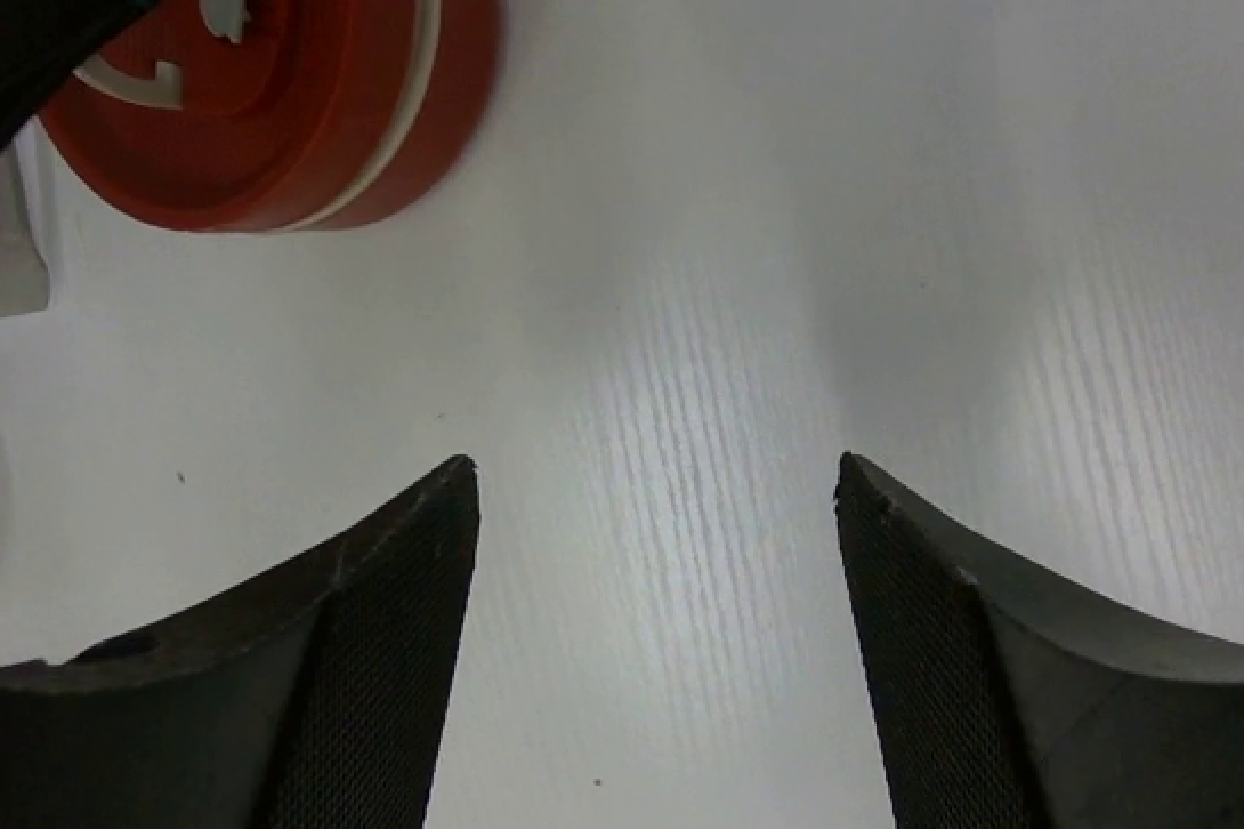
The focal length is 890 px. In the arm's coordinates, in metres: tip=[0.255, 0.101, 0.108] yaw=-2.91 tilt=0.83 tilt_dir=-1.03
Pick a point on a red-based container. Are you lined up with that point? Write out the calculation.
Red-based container: pixel (307, 76)
Where the gripper would land if lowered vertically: (775, 398)
Error right in the image ≈ -0.097 m
Error up in the image ≈ 0.080 m
Image right, in the arm's axes = (cos(yaw), sin(yaw)) = (cos(-2.91), sin(-2.91)) = (-0.973, -0.230)
Image up, in the arm's axes = (-sin(yaw), cos(yaw)) = (0.230, -0.973)
Move = error right · image right + error up · image up = -0.097 · (-0.973, -0.230) + 0.080 · (0.230, -0.973) = (0.113, -0.056) m
Goal = tip + move = (0.255, 0.101) + (0.113, -0.056) = (0.368, 0.045) m
Length of the move = √(0.113² + (-0.056)²) = 0.126 m
Lined up (within 0.02 m)? 0.126 ≥ 0.02, so no
